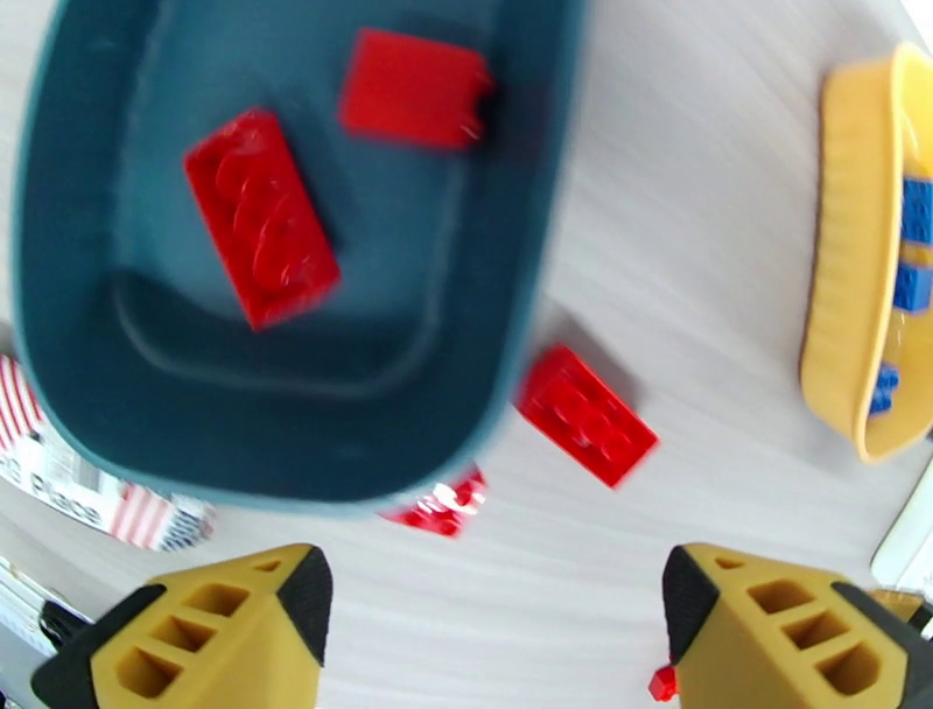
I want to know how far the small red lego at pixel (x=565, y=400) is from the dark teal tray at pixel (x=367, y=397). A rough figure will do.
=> 8 cm.
